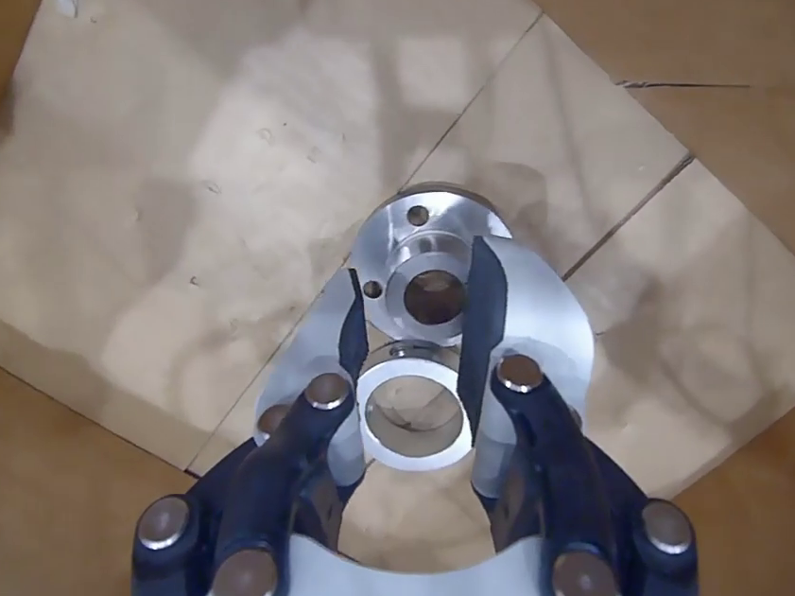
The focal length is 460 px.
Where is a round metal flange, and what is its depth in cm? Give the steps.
Location: (411, 256)
Edges: (385, 334), (456, 189)
Size in pixels = √((456 − 385)² + (334 − 189)²) = 161 px
Actual size ≈ 4.9 cm
Distance from the camera = focal length × actual size ÷ size in pixels = 460 × 4.9 ÷ 161 = 14.0 cm
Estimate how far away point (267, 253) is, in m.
0.160
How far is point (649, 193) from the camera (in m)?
0.148
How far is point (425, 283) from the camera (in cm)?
14.0
